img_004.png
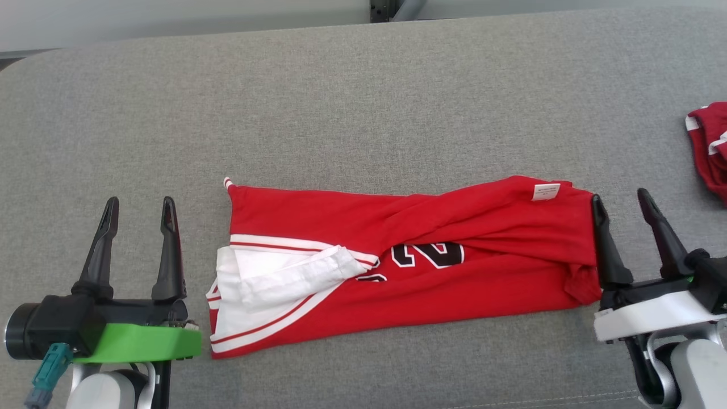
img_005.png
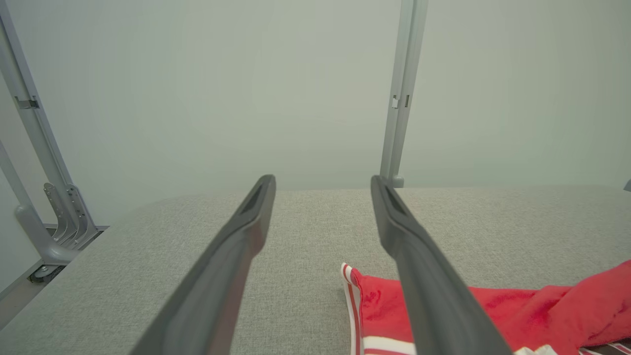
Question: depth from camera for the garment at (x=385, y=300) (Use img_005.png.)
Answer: 0.208 m

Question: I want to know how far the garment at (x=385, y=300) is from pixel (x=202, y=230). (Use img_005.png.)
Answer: 0.270 m

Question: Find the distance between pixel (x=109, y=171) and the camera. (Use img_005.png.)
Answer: 0.724 m

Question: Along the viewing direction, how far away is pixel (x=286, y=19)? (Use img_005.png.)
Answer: 0.587 m

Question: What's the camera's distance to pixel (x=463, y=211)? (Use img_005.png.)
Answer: 0.395 m

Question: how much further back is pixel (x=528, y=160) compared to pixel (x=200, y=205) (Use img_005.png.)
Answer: 0.386 m

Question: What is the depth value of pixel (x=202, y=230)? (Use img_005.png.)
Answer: 0.351 m

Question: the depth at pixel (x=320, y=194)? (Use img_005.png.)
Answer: 0.457 m

